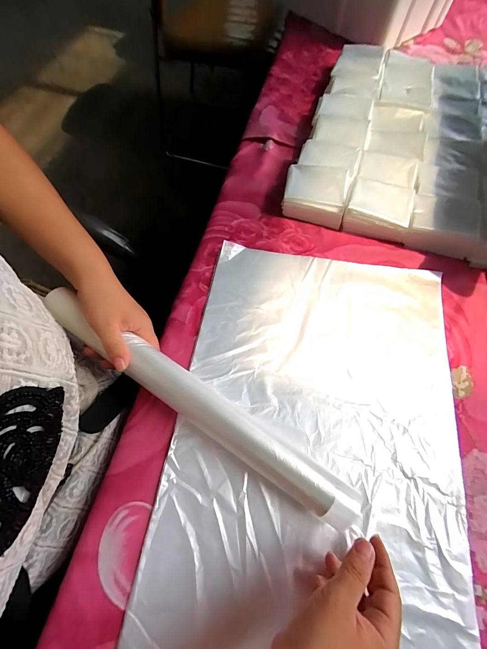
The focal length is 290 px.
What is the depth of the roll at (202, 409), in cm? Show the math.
Endpoints: (51, 293), (357, 520)
True size ≈ 40.2 cm
Size in pixels = √((357 − 51)² + (520 − 293)²) = 381 px
Depth = focal length × true size / size in pixels = 290 × 40.2 / 381 = 30.6 cm
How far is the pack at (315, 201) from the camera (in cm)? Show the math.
Endpoints: (284, 190), (346, 201)
True size ≈ 9.4 cm
Size in pixels = √((346 − 284)² + (201 − 190)²) = 63 px
Depth = focal length × true size / size in pixels = 290 × 9.4 / 63 = 43.3 cm
